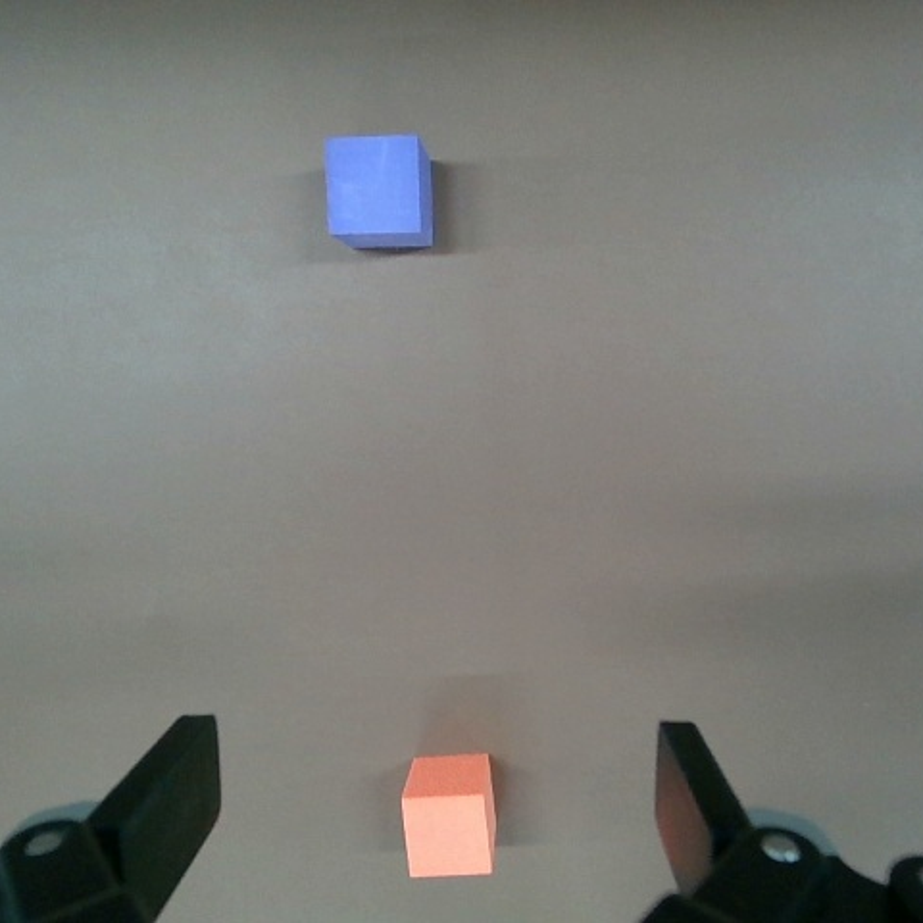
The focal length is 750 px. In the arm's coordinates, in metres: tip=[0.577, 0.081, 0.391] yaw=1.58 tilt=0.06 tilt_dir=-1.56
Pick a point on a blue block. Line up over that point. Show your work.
Blue block: pixel (379, 177)
Where the gripper would land: (503, 484)
Offset right in the picture: about -0.073 m
Offset up in the picture: about 0.205 m
Picture right, in the arm's axes = (cos(yaw), sin(yaw)) = (cos(1.58), sin(1.58)) = (-0.009, 1.000)
Picture up, in the arm's axes = (-sin(yaw), cos(yaw)) = (-1.000, -0.009)
Move = offset right * picture right + offset up * picture up = -0.073 * (-0.009, 1.000) + 0.205 * (-1.000, -0.009) = (-0.204, -0.075) m
Goal = tip + move = (0.577, 0.081) + (-0.204, -0.075) = (0.373, 0.006) m
Length of the move = sqrt((-0.204)^2 + (-0.075)^2) = 0.217 m
Already lined up (within 0.02 m)? 0.217 >= 0.02, so no
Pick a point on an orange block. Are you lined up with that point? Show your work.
Orange block: pixel (447, 793)
Where the gripper would land: (503, 484)
Offset right in the picture: about -0.042 m
Offset up in the picture: about -0.218 m
Picture right, in the arm's axes = (cos(yaw), sin(yaw)) = (cos(1.58), sin(1.58)) = (-0.009, 1.000)
Picture up, in the arm's axes = (-sin(yaw), cos(yaw)) = (-1.000, -0.009)
Move = offset right * picture right + offset up * picture up = -0.042 * (-0.009, 1.000) + (-0.218) * (-1.000, -0.009) = (0.218, -0.040) m
Goal = tip + move = (0.577, 0.081) + (0.218, -0.040) = (0.795, 0.041) m
Length of the move = sqrt(0.218^2 + (-0.040)^2) = 0.222 m
Lined up (within 0.02 m)? 0.222 >= 0.02, so no
